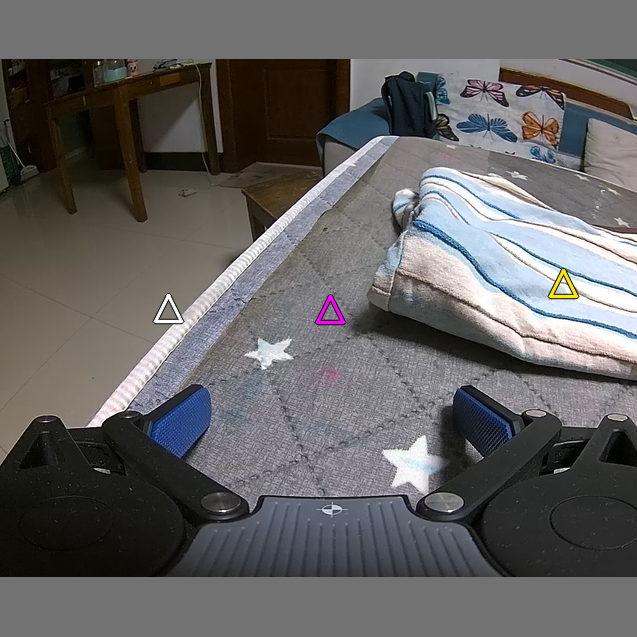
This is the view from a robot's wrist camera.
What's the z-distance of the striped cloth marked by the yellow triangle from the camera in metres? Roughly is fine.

About 0.2 m

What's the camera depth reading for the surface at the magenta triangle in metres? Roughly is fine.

About 0.2 m

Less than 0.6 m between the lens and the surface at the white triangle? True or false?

False

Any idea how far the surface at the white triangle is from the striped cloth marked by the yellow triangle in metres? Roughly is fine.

About 1.4 m

